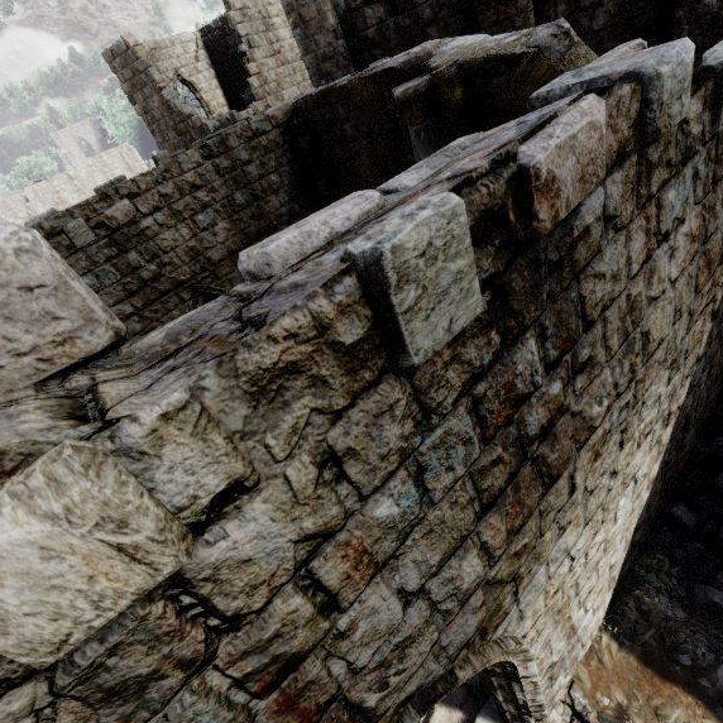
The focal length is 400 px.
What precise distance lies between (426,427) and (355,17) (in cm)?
1409

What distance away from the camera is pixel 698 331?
158 inches

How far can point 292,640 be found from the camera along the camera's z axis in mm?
1488

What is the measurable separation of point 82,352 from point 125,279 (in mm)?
9259

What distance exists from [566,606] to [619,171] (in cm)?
409

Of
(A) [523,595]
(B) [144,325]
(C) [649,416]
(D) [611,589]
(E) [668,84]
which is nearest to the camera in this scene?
(E) [668,84]

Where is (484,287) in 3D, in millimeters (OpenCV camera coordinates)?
(511, -302, 1662)

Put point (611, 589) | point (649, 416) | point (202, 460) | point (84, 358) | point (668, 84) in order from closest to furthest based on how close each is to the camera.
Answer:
point (202, 460), point (84, 358), point (668, 84), point (649, 416), point (611, 589)

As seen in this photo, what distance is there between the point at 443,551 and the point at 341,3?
1449 centimetres

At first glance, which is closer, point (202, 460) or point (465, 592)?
point (202, 460)

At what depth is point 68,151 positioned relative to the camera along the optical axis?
60.4 meters

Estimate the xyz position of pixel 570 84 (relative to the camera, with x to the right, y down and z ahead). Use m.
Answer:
(1.23, -1.63, 2.38)

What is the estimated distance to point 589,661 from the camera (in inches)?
206

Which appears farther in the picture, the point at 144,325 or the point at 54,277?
the point at 144,325

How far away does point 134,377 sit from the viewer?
1221 millimetres

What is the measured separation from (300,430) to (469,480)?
3.64ft

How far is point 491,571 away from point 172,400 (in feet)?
7.17

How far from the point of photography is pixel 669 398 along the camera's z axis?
4.08 m

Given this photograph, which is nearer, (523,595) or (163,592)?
(163,592)

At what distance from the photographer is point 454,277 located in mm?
1393

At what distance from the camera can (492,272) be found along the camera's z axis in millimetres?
1668

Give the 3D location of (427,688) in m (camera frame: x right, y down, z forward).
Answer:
(0.38, 1.87, 2.26)

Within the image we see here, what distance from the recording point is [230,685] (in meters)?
1.35
